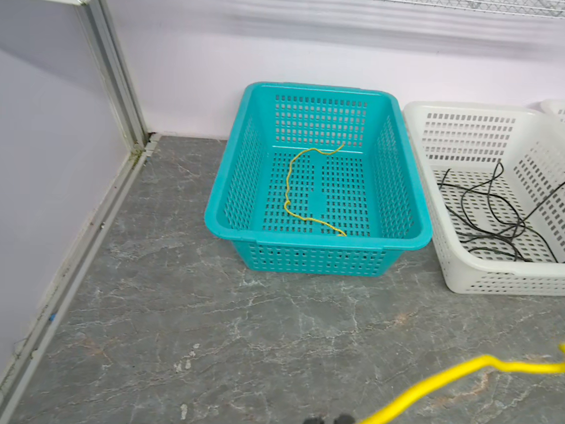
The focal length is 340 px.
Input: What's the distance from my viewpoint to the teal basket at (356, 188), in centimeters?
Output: Around 58.6 cm.
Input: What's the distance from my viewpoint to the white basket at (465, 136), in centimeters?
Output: Around 61.5 cm.
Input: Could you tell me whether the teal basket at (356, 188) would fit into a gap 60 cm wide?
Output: Yep.
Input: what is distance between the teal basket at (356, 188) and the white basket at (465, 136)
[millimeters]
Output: Around 225 mm.
